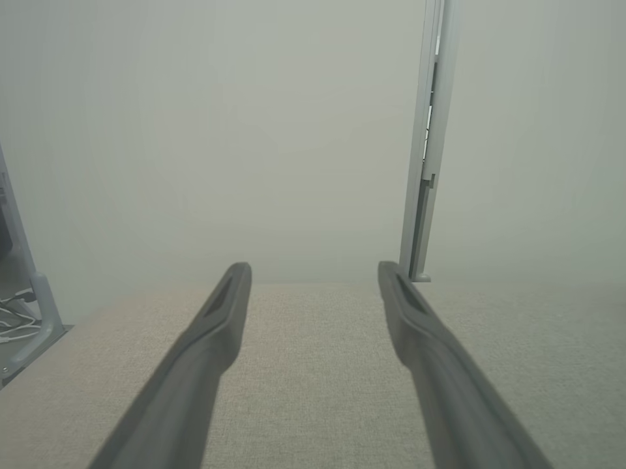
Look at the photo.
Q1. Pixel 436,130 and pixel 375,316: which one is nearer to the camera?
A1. Between pixel 436,130 and pixel 375,316, the one closer to the camera is pixel 375,316.

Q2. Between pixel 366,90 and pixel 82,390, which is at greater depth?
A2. Ranking pixel 366,90 and pixel 82,390 by depth, the farther comes out as pixel 366,90.

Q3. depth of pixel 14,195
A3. The range from the camera to pixel 14,195 is 77.3 centimetres.

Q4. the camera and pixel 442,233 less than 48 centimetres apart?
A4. No.

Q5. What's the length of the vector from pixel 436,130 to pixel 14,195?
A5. Pixel 14,195 lies at a distance from pixel 436,130 of about 101.3 centimetres.

